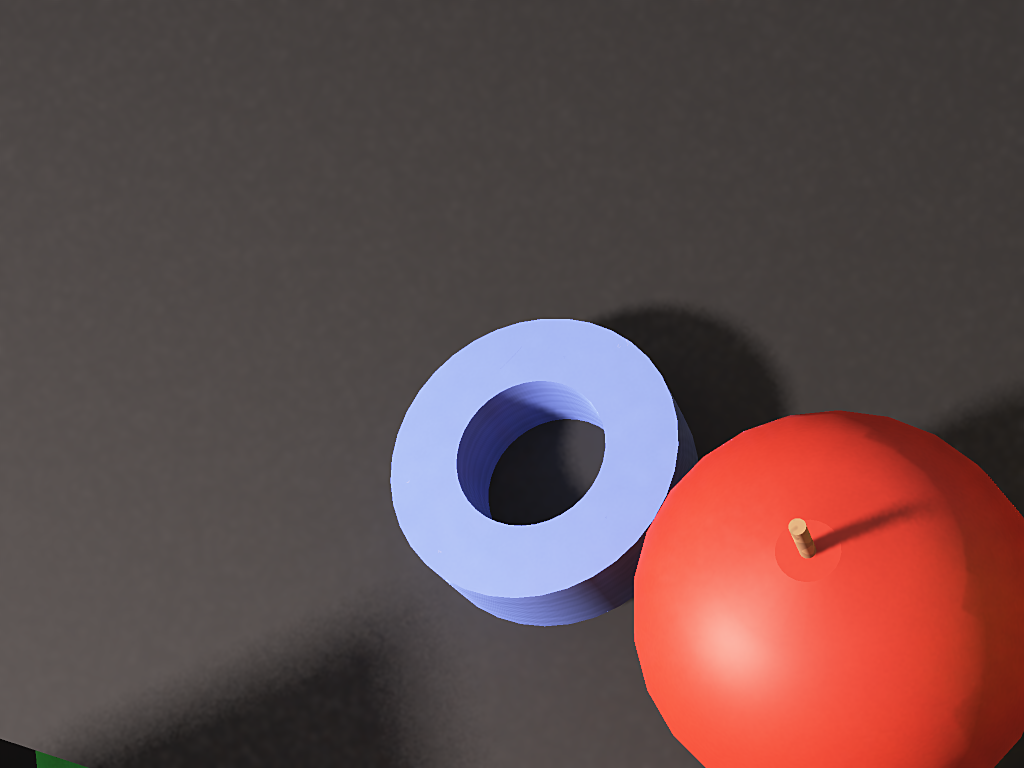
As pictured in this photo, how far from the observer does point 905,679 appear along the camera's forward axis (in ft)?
0.621

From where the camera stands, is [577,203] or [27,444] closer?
[577,203]

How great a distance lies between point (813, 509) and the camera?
199mm

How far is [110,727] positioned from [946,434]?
191 millimetres

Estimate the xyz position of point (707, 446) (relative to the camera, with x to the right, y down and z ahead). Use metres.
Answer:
(0.041, 0.013, 0.278)

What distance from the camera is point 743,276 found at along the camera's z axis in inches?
11.54

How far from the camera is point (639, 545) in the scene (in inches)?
10.03

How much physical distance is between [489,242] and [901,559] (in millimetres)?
155

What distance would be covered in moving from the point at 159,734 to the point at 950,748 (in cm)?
17.4

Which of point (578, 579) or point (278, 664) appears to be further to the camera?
point (278, 664)

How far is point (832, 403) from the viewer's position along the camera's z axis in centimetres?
27.3

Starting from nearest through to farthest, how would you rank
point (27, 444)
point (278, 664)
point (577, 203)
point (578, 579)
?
point (578, 579) → point (278, 664) → point (577, 203) → point (27, 444)

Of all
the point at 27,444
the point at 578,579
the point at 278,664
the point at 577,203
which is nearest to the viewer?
the point at 578,579

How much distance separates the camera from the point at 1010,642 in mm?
194

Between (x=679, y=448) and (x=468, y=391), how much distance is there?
4.8cm

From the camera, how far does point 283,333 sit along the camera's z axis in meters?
0.330

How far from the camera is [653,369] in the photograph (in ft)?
0.881

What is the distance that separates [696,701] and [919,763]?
0.033 metres

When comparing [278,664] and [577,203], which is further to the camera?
[577,203]

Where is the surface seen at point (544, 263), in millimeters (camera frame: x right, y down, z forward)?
(8, -28, 313)

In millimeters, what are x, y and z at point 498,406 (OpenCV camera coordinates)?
(-3, 5, 282)

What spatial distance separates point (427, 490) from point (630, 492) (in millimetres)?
43

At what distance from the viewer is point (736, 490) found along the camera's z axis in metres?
0.207
